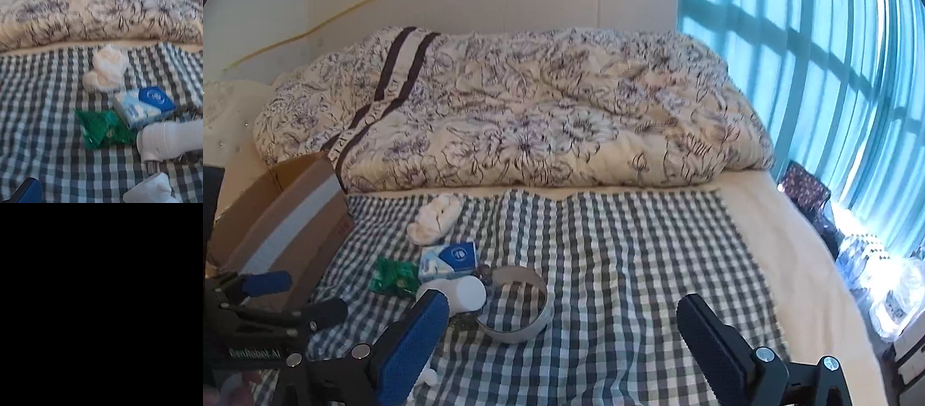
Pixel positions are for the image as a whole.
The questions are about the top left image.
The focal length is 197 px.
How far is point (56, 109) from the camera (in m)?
0.263
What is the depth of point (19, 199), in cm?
8.3
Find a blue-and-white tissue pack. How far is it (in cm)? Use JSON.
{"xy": [146, 107], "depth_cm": 24.3}
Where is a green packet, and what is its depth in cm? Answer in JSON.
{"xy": [106, 129], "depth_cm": 21.8}
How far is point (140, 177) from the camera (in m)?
0.215
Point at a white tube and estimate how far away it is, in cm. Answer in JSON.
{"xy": [178, 140], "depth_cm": 20.2}
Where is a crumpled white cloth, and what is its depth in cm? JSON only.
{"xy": [106, 70], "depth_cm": 26.4}
